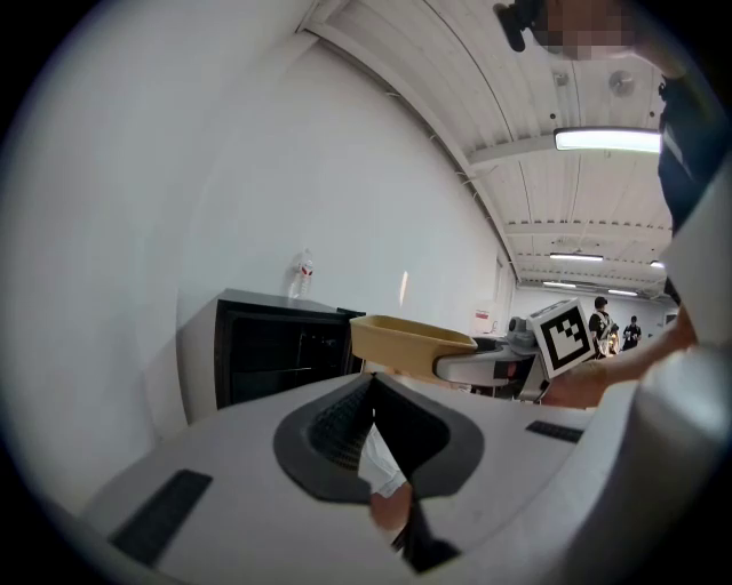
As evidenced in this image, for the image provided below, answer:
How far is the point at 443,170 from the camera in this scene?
1.49m

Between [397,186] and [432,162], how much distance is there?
0.70 m

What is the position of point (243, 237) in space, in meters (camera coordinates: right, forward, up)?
(-0.499, 0.582, 0.214)

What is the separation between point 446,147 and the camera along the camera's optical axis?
1.49m

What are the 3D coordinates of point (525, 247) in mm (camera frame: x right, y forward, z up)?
(3741, 3204, 1037)

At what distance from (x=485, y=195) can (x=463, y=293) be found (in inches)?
54.44

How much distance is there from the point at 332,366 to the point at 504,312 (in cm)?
577.5

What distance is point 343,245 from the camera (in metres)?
0.88

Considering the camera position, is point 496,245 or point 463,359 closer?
point 463,359

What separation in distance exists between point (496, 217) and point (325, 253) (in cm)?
289.2

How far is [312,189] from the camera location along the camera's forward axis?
74.1cm

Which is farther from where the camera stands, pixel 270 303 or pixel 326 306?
pixel 326 306

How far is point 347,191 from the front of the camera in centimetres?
85.9

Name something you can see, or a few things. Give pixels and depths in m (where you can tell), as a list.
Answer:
- fridge [275, 349]
- container [405, 341]: 0.189 m

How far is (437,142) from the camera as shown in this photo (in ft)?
4.68

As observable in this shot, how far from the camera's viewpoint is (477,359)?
0.15m

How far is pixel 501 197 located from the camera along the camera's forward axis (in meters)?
2.04
